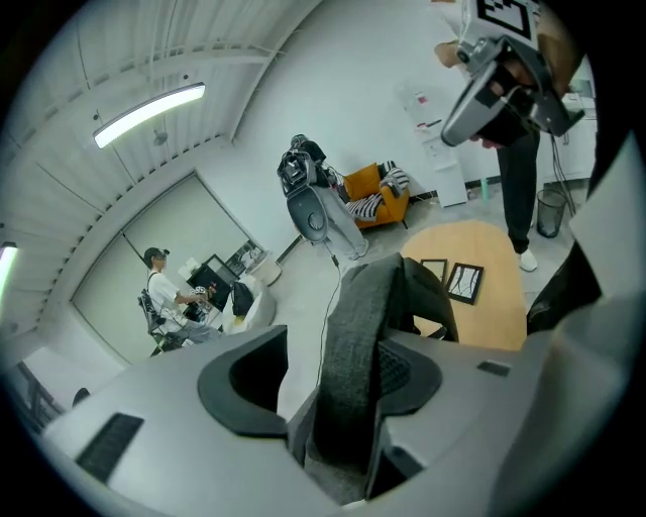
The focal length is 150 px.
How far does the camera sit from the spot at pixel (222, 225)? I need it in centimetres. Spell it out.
two hundred forty-five centimetres
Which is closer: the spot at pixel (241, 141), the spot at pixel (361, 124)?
the spot at pixel (361, 124)
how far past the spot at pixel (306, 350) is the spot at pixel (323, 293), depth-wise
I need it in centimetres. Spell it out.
forty-three centimetres
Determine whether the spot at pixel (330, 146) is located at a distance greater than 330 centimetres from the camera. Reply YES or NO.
NO
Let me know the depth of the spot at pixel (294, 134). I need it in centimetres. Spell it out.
one hundred eighty centimetres
